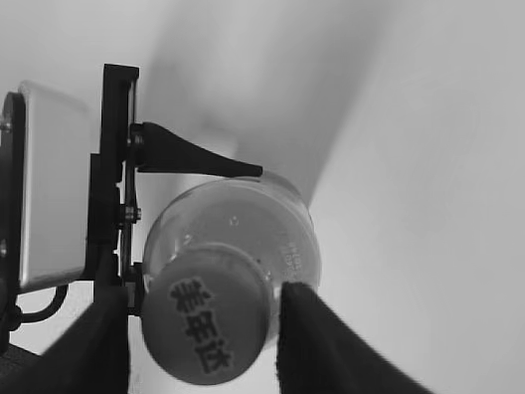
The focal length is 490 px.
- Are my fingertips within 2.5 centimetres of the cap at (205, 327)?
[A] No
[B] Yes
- [B]
